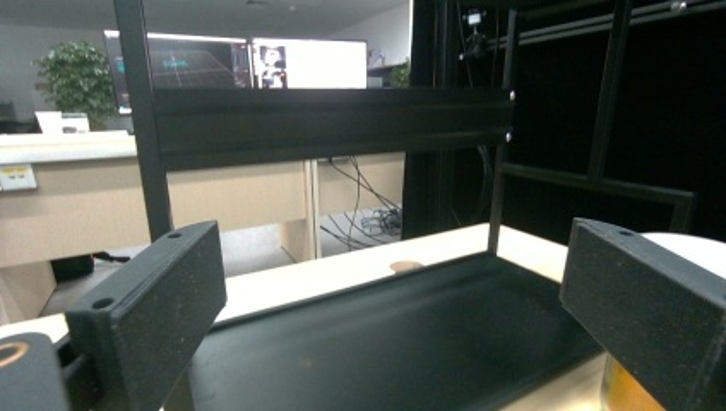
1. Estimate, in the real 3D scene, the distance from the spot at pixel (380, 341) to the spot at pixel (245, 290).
0.169 m
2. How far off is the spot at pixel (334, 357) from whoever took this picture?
0.260 m
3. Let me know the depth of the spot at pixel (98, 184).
1.269 m
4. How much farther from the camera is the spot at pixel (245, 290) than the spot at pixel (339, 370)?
0.131 m
